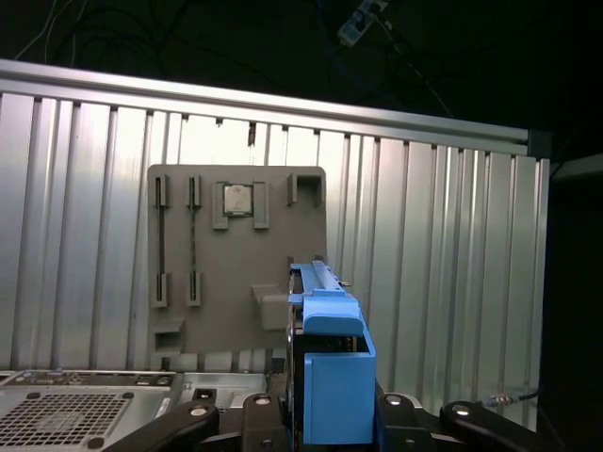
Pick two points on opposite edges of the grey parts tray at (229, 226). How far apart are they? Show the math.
True size: about 21.6 cm
Edge pixels: (236, 166), (237, 350)
Apparent size = sqrt((237 - 236)^2 + (350 - 166)^2) = 184 px
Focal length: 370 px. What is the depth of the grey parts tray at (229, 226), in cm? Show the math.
Depth = focal length * true size / apparent size = 370 * 21.6 / 184 = 43.4 cm
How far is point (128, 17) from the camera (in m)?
1.216
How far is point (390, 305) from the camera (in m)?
0.479
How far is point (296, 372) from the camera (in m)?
0.112
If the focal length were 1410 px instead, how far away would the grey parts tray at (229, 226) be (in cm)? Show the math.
Depth = focal length * true size / apparent size = 1410 * 21.6 / 184 = 165.5 cm
